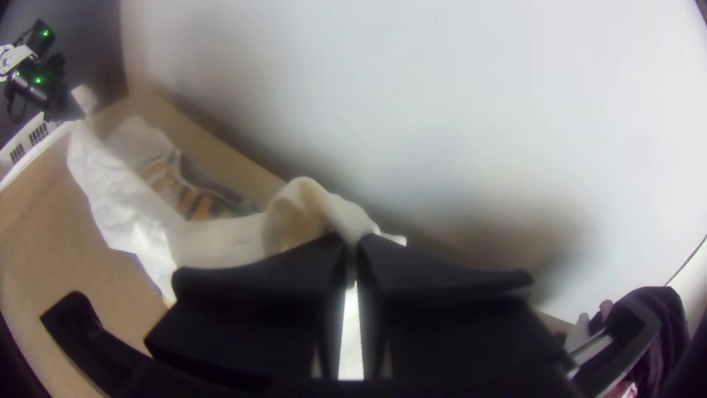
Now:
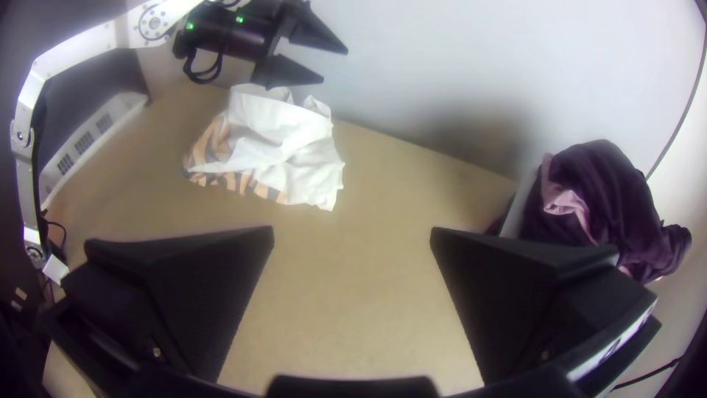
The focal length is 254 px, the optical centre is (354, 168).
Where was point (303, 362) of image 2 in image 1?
out of view
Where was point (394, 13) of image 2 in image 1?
[440, 48]
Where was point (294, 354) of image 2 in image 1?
out of view
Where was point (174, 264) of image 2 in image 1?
on the gripper
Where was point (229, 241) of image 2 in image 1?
on the gripper
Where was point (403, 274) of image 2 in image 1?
out of view
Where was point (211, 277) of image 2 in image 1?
on the gripper
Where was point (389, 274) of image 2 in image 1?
out of view
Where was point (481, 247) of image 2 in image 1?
on the gripper
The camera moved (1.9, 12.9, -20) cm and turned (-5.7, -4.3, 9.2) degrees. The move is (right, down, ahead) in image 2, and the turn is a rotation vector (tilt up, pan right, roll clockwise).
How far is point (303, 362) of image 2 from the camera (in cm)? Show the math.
In image 1: out of view, so can't triangulate
Depth by eye ≈ 23.5 cm
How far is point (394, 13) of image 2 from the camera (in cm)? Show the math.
In image 1: (440, 48)
Lens distortion: too large to triangulate
Depth by eye ≈ 46.5 cm
